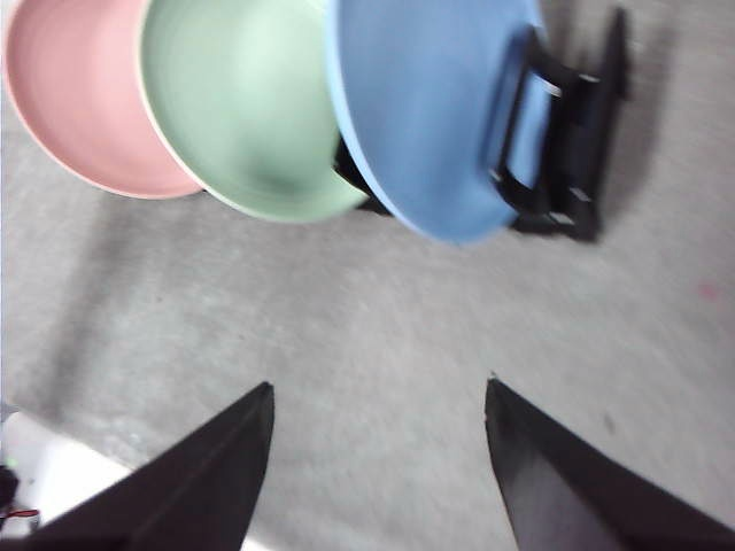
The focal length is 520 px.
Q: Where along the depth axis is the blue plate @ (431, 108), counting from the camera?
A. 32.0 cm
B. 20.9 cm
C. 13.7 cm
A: A. 32.0 cm
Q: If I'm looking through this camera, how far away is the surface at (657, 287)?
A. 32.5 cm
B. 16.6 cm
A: A. 32.5 cm
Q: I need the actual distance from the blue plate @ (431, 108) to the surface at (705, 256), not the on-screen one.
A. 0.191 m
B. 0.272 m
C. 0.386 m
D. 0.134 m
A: A. 0.191 m
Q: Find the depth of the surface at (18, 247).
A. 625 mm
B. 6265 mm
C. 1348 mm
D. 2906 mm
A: A. 625 mm
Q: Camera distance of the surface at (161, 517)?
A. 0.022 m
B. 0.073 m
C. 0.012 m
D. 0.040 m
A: B. 0.073 m
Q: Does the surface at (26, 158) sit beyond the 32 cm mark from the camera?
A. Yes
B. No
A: A. Yes
